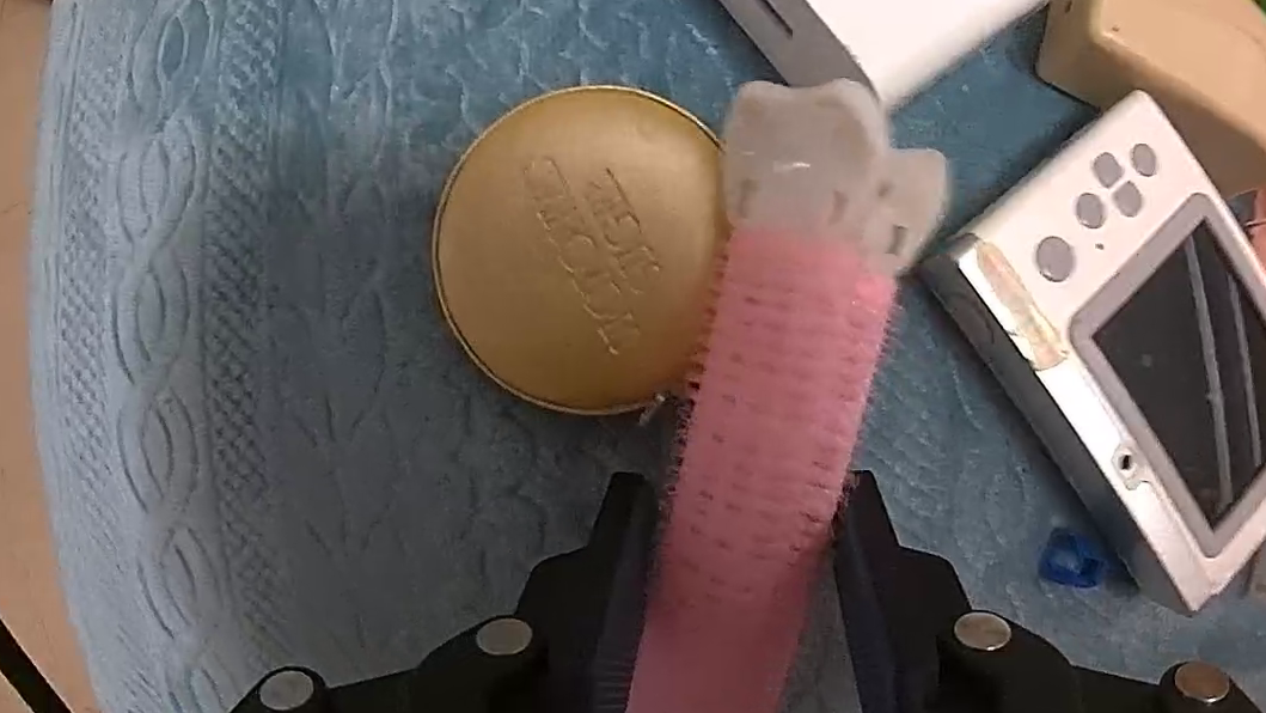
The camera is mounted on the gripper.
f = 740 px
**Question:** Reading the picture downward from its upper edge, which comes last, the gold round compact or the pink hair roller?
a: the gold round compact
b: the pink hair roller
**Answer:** b

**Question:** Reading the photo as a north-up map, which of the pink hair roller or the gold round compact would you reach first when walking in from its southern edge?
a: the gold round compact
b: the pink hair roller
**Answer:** b

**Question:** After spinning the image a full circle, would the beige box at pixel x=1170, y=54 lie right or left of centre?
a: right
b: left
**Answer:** a

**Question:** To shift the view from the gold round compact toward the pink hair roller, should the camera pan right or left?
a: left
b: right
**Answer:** b

